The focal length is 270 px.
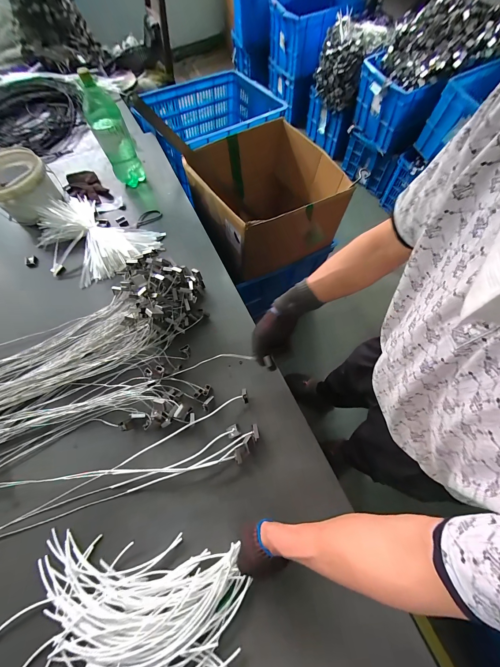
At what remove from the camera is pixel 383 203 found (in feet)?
6.655

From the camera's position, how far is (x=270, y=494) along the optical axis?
585 mm

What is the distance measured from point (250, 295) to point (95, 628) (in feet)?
3.737

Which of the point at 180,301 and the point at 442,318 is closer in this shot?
the point at 442,318

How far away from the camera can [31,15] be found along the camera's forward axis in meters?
1.647

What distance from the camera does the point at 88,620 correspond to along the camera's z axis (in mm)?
521

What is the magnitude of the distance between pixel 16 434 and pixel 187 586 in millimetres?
552

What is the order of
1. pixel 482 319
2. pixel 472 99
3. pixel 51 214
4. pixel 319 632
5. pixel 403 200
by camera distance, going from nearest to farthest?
pixel 482 319 < pixel 403 200 < pixel 319 632 < pixel 51 214 < pixel 472 99

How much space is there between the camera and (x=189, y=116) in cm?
160.2

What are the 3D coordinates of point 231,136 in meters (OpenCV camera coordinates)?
(-0.080, -0.845, 1.148)

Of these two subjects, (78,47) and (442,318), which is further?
(78,47)

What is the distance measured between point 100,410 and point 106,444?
0.283ft

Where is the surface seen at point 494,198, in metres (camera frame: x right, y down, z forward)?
(0.218, -0.121, 0.240)

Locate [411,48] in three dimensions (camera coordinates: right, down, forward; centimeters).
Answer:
(97.5, -172.2, 161.8)

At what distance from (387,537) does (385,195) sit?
225.5cm

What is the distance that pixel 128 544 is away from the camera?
1.899 ft

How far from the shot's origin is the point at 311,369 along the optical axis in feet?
4.559

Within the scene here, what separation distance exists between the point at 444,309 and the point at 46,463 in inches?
33.59

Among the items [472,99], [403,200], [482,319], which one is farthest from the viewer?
[472,99]

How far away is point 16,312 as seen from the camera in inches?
33.15

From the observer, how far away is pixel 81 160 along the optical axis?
3.903 feet

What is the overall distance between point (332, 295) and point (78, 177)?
117.6 centimetres

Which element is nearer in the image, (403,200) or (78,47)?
(403,200)
